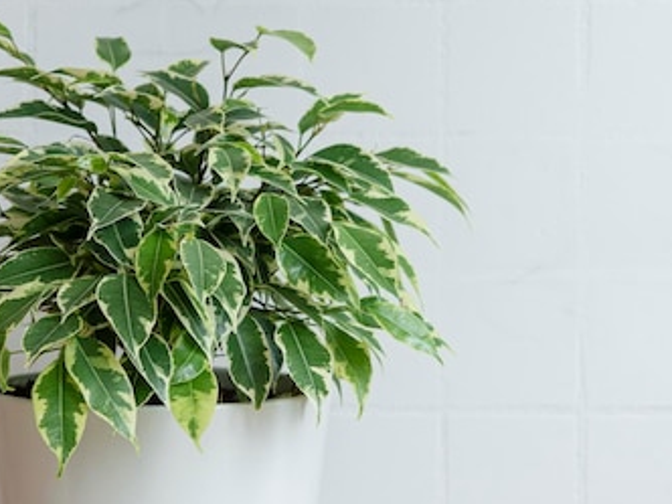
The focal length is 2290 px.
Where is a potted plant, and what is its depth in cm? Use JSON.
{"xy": [164, 371], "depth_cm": 91.1}
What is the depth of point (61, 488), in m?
0.95
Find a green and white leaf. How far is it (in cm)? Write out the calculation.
Pixel: (59, 411)
Opposite edges: (59, 355), (63, 470)
Size in pixels = sqrt((63 - 59)**2 + (470 - 355)**2) = 115 px
True size ~ 4.6 cm
Distance = focal length * true size / size in pixels = 2290 * 4.6 / 115 = 91.6 cm
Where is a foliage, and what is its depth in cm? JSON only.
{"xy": [166, 243], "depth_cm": 91.4}
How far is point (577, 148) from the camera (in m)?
1.10
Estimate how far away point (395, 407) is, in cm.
110.8
